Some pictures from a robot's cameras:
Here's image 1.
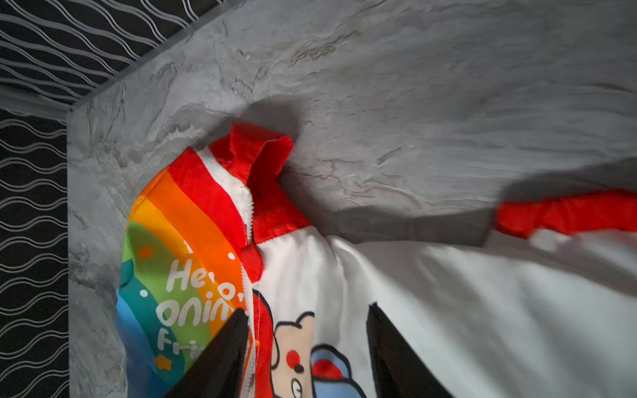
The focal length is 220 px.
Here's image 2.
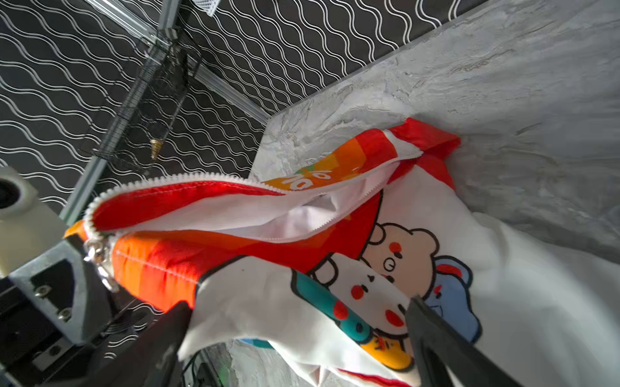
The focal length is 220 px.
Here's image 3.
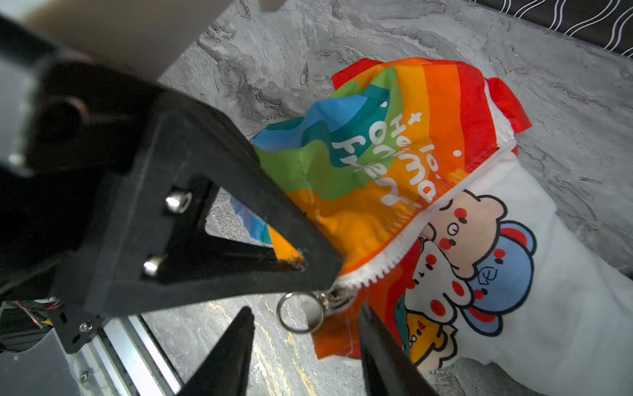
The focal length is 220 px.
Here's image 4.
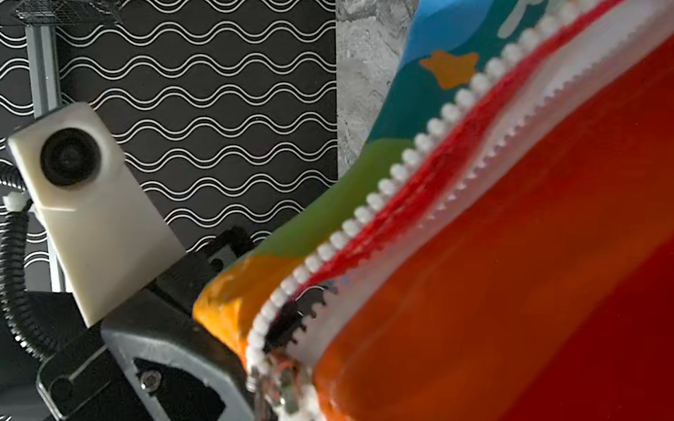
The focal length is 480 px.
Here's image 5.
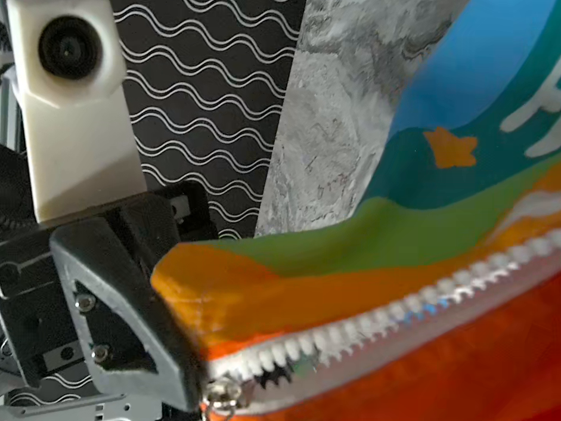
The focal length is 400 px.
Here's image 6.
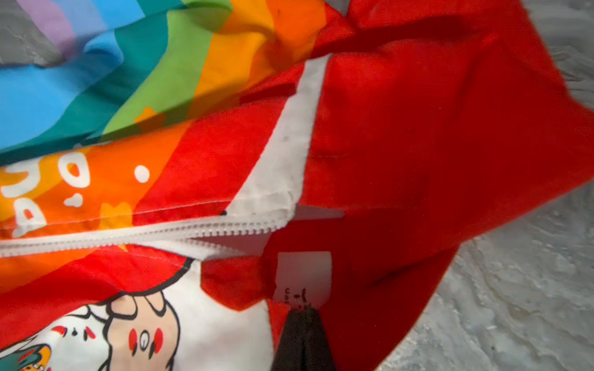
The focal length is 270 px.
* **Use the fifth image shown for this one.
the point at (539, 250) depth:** 0.099 metres.
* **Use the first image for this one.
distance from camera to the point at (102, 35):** 0.373 metres.
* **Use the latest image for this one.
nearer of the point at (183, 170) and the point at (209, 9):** The point at (183, 170).
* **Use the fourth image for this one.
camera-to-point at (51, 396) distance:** 0.152 metres.
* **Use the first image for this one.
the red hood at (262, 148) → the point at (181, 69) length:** 0.246 metres.
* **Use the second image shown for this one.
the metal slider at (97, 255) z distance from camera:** 0.118 metres.
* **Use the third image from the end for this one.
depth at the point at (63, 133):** 0.161 metres.
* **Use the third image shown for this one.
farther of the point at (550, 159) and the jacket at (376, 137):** The point at (550, 159).
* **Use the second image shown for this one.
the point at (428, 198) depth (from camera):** 0.253 metres.
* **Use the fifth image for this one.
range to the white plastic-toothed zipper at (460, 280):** 0.096 metres.
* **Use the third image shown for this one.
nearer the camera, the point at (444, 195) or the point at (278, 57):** The point at (444, 195).
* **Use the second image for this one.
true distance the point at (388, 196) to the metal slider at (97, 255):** 0.268 metres.
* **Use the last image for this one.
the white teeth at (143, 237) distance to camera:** 0.136 metres.
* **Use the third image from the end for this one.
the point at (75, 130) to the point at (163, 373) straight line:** 0.090 metres.
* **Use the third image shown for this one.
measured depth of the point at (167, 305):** 0.071 metres.
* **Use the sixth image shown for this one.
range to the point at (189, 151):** 0.125 metres.
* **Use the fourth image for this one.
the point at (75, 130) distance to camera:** 0.164 metres.
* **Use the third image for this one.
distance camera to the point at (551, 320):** 0.193 metres.
